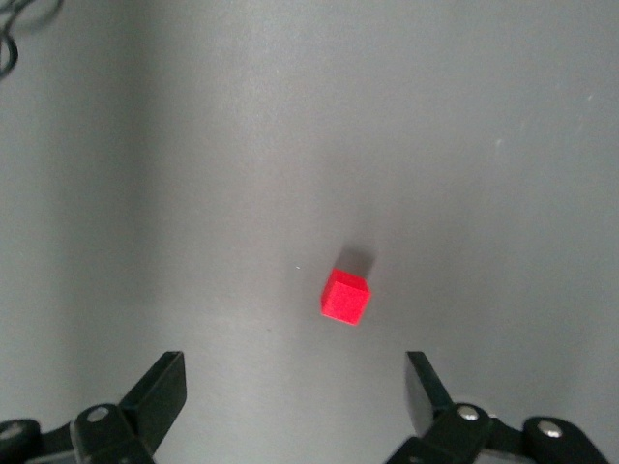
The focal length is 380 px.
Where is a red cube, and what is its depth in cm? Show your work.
Pixel: (346, 294)
Endpoints: (338, 319), (353, 275)
Size in the image = √((353 − 338)² + (319 − 275)²) = 46 px
Real size ≈ 4.4 cm
Depth = focal length × real size / size in the image = 380 × 4.4 / 46 = 36.3 cm
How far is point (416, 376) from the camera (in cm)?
12.9
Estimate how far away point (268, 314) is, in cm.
38.2
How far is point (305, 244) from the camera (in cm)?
36.1
